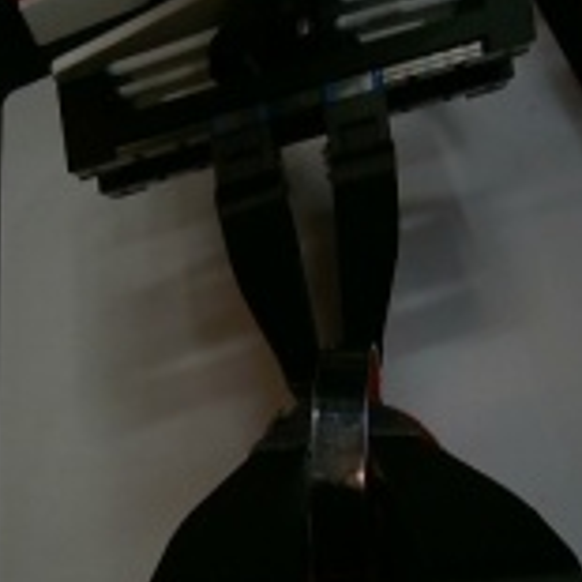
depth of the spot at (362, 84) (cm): 17.5
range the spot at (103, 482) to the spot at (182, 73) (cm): 11.8
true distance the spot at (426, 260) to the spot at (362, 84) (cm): 7.7
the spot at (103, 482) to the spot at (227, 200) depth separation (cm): 4.4
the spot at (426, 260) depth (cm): 23.4
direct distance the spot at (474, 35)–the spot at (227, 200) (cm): 8.1
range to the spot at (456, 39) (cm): 17.4
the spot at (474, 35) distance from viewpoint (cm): 17.4
